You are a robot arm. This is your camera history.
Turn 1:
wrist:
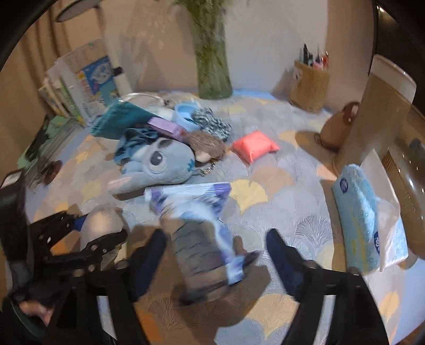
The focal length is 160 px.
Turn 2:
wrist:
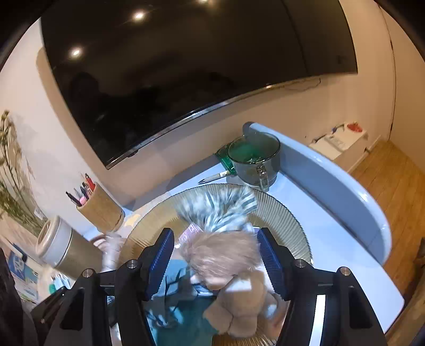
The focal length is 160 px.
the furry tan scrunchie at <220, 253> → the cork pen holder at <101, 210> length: 0.34 m
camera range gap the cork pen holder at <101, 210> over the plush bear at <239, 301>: 0.20 m
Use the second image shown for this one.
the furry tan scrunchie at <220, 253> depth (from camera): 0.15 m
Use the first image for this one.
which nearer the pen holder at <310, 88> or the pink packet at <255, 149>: the pink packet
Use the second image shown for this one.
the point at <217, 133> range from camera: 0.44 m
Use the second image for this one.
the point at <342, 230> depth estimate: 0.21 m
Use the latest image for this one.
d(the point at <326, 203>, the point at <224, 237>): 0.21 m
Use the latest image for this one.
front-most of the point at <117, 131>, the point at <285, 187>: the point at <117, 131>
